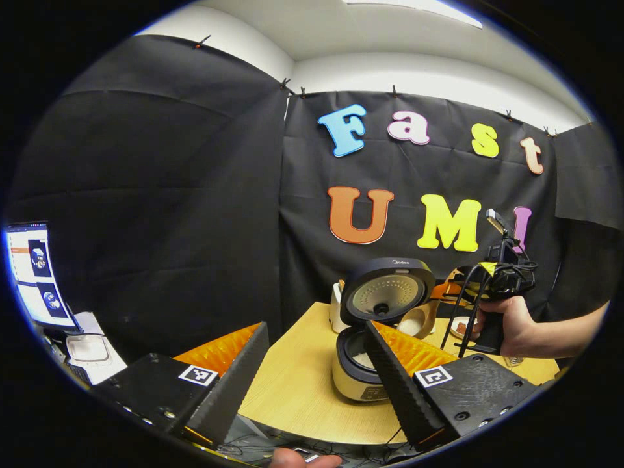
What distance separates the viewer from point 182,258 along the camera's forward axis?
627 mm

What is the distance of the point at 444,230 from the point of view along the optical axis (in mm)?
838

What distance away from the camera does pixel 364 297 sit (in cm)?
44.4

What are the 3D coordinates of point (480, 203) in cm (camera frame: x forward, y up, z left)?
(76.5, 17.9, -82.7)

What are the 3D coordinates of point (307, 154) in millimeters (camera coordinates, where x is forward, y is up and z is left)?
(972, 453, 29)

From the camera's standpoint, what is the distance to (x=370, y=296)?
0.445m

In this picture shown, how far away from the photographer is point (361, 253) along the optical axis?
0.943 metres

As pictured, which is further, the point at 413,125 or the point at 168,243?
the point at 413,125

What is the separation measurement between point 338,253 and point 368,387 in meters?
0.720

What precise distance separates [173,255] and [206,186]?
30.0 cm

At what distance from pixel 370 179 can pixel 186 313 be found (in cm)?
102.7

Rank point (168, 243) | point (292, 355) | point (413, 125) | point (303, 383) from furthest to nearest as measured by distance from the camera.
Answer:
point (413, 125) → point (168, 243) → point (292, 355) → point (303, 383)

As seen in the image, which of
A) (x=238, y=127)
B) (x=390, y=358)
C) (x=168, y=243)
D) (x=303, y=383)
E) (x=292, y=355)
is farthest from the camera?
(x=238, y=127)

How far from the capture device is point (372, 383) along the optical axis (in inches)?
11.02

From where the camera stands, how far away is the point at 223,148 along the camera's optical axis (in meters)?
0.692

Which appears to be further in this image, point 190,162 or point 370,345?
point 190,162

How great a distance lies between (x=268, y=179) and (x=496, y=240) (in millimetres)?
1186

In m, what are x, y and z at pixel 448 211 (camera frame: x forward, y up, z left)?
(0.826, 0.124, -0.641)

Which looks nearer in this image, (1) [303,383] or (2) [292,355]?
(1) [303,383]

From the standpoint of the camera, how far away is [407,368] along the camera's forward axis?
74mm

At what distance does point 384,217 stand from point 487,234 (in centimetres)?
56.1

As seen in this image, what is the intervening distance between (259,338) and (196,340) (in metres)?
0.814

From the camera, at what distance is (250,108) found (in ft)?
2.429
